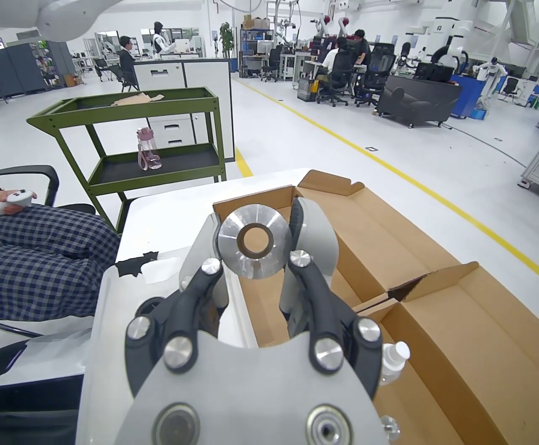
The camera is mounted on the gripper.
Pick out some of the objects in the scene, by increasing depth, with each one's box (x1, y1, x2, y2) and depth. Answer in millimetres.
- white plastic bottle: [379, 341, 410, 386], 184 mm
- green utility cart: [27, 88, 226, 233], 1012 mm
- pink water bottle: [137, 127, 162, 171], 1071 mm
- white cabinet: [135, 58, 235, 161], 1568 mm
- black office chair: [355, 43, 396, 107], 3835 mm
- black office chair: [316, 50, 353, 107], 4025 mm
- cardboard box: [64, 74, 77, 87], 4138 mm
- cardboard box: [242, 14, 254, 29], 5047 mm
- green potted plant: [219, 22, 234, 59], 5128 mm
- black office chair: [261, 46, 282, 82], 5636 mm

